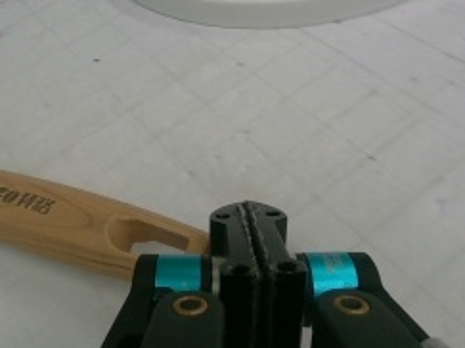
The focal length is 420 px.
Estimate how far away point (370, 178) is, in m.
0.132
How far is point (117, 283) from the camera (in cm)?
12.7
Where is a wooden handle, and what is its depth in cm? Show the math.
Pixel: (69, 224)
Edge pixels: (40, 253), (58, 184)
Span in the image = √((58 - 40)² + (253 - 184)²) = 71 px
True span ≈ 2.2 cm
Depth = focal length · true span / span in the image = 420 · 2.2 / 71 = 13.0 cm
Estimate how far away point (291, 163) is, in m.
0.140
